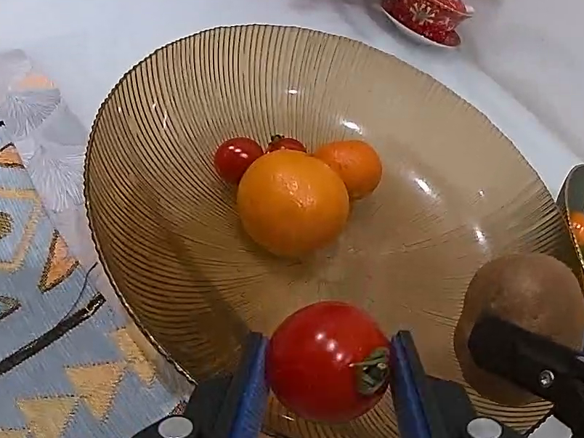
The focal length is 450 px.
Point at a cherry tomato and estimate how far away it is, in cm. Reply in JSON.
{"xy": [328, 358], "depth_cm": 10.7}
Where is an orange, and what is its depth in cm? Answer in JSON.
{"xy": [292, 200], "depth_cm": 21.9}
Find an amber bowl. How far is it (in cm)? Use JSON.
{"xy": [457, 200], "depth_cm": 30.7}
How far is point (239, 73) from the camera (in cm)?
25.6
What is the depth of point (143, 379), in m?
0.167
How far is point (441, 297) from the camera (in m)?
0.269
